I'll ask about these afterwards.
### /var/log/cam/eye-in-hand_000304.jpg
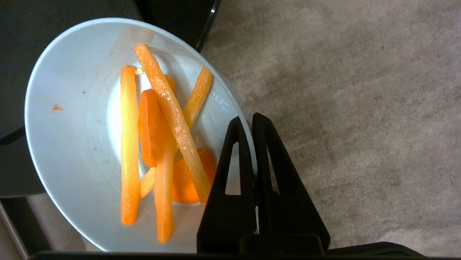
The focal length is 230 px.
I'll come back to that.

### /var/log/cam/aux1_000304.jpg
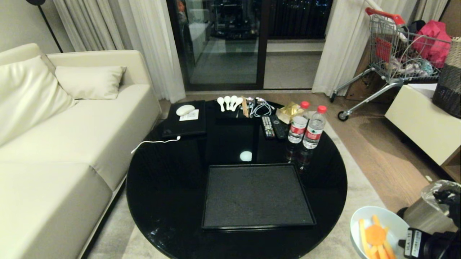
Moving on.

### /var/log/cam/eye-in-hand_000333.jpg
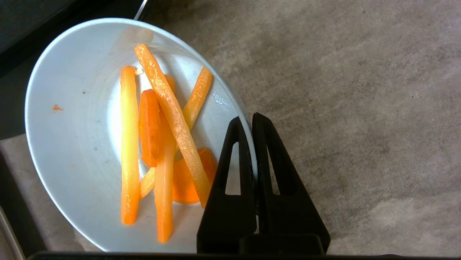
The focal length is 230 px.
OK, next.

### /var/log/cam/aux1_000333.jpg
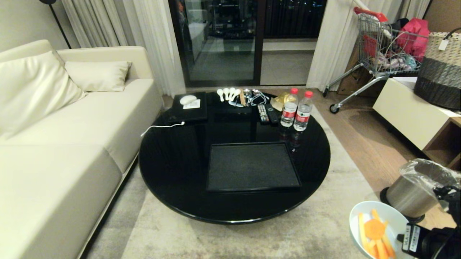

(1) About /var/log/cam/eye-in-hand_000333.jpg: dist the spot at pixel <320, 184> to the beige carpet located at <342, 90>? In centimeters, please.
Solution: 29.0 cm
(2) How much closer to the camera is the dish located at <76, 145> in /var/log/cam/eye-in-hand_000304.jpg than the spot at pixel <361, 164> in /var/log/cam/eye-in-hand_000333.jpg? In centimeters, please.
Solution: 54.2 cm
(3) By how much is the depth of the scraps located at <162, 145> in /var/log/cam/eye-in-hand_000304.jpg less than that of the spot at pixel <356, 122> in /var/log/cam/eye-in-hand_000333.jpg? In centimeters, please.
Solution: 55.6 cm
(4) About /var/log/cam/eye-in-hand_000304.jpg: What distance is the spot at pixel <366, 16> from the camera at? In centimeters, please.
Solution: 62.7 cm
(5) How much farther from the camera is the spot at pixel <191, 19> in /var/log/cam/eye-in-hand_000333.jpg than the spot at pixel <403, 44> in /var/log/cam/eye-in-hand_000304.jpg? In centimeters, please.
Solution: 12.1 cm
